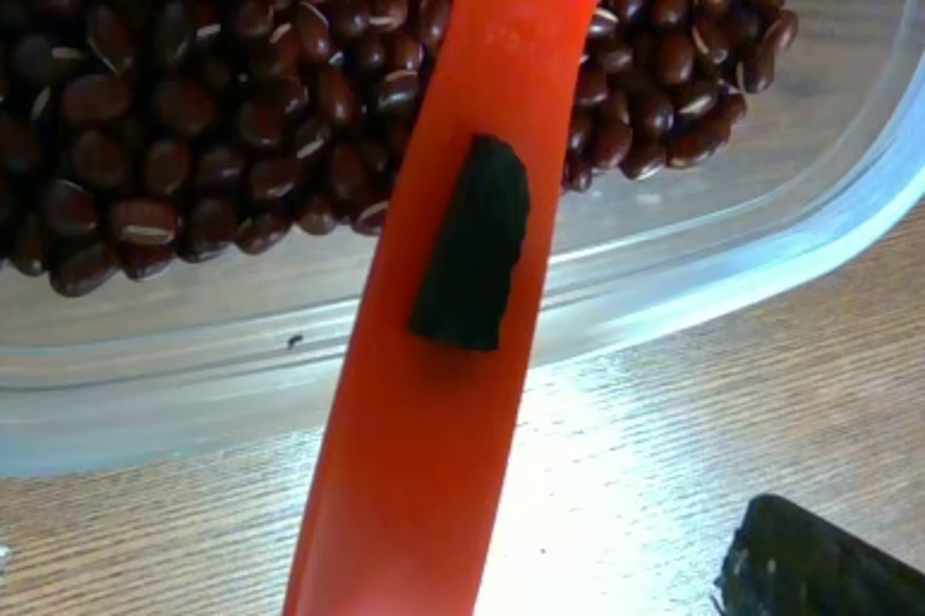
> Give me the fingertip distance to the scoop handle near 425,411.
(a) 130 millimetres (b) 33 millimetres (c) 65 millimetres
b
